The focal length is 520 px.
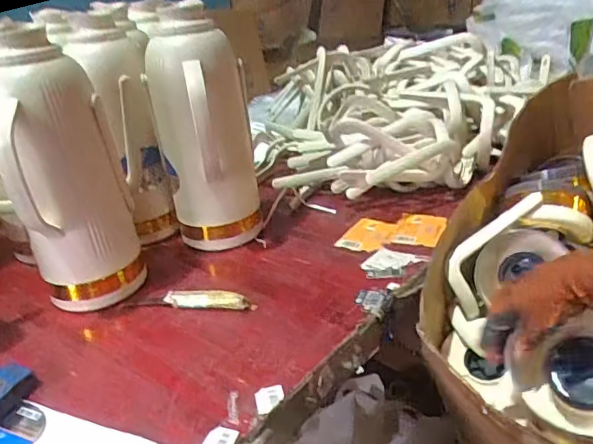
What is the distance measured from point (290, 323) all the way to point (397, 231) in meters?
0.258

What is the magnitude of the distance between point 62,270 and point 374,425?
808 millimetres

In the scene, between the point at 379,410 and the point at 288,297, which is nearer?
the point at 288,297

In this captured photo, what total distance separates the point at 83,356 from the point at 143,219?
290 mm

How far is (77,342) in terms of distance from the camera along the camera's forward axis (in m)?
0.643

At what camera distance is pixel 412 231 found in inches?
31.55

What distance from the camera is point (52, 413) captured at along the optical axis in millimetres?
539

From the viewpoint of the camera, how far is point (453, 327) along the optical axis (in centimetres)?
73.6

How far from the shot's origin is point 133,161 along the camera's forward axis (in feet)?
2.638

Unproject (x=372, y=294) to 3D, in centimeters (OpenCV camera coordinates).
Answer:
(9.6, 9.2, 66.4)

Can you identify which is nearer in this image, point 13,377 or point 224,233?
point 13,377

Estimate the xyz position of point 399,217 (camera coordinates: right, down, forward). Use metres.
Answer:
(0.166, -0.008, 0.837)

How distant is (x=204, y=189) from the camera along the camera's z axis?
74.6cm

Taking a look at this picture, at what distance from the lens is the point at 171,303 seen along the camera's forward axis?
67.7 cm

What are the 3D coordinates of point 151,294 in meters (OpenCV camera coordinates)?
(-0.195, 0.098, 0.705)

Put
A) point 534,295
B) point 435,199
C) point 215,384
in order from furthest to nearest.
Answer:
point 435,199 > point 215,384 > point 534,295

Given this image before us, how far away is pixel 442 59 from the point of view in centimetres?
112.2

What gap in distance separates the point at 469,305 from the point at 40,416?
0.559 m

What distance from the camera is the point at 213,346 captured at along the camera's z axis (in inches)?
23.89

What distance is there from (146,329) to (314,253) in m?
0.256

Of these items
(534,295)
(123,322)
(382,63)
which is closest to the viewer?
(534,295)

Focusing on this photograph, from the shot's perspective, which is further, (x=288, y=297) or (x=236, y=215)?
(x=236, y=215)

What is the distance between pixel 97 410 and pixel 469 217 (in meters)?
0.536
